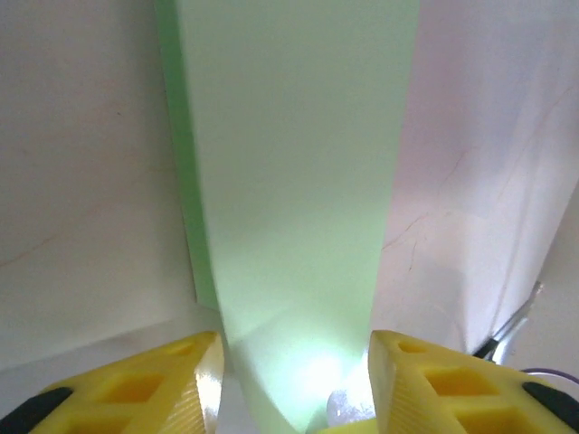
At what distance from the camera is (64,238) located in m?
0.08

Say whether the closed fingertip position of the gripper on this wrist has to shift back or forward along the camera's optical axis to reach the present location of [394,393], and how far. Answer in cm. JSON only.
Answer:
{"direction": "back", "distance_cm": 2.1}

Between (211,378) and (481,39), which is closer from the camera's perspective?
(211,378)

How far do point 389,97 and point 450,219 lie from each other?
0.12m

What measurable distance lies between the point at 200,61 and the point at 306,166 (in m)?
0.05

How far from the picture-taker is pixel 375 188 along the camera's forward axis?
16.1 centimetres

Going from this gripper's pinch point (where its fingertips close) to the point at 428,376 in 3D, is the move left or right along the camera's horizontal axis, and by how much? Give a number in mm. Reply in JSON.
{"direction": "right", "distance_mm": 26}

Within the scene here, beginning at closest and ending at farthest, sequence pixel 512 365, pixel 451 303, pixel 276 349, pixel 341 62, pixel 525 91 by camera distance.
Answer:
1. pixel 341 62
2. pixel 276 349
3. pixel 525 91
4. pixel 451 303
5. pixel 512 365

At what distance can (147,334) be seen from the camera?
10.9 centimetres

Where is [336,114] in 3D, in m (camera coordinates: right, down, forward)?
(0.017, -0.036, 0.126)

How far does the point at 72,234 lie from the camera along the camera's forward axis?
0.08 metres

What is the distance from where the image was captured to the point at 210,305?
11.8cm

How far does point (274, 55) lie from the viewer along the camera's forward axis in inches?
3.96

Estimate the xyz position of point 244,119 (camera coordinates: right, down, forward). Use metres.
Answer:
(-0.013, -0.027, 0.101)

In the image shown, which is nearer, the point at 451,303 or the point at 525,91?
the point at 525,91

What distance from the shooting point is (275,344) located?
0.15 meters

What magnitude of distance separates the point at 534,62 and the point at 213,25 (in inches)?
9.73

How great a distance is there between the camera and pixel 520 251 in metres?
0.42

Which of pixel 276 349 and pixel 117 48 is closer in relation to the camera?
pixel 117 48

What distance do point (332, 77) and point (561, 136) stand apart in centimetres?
35.6

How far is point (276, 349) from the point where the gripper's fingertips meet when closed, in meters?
0.06

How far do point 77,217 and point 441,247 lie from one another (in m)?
0.22

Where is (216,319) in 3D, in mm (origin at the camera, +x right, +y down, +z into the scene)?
(-26, 37, 126)

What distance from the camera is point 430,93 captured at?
166 millimetres

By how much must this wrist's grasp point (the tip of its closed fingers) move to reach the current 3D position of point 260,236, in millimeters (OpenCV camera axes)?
(-12, -28, 26)

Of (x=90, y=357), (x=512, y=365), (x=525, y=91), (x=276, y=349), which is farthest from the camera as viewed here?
(x=512, y=365)

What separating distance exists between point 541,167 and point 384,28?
0.31m
